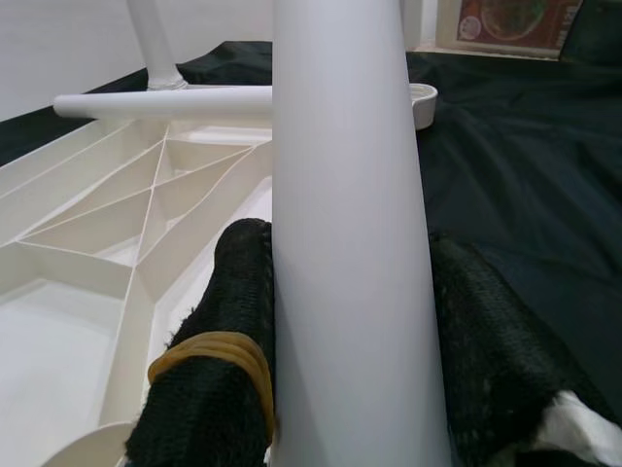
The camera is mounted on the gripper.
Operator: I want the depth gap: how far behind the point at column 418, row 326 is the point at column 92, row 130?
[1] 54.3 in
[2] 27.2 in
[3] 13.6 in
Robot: [3]
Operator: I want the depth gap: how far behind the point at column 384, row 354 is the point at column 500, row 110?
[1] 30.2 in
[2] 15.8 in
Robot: [2]
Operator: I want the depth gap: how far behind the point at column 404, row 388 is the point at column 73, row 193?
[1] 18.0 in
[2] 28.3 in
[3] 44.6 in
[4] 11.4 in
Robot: [4]
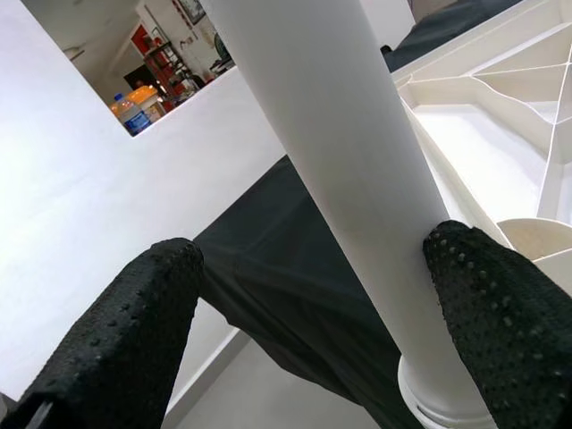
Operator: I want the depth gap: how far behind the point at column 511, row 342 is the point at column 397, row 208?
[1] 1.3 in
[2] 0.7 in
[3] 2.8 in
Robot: [1]
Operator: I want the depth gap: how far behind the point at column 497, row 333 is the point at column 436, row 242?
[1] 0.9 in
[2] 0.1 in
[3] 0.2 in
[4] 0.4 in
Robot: [1]
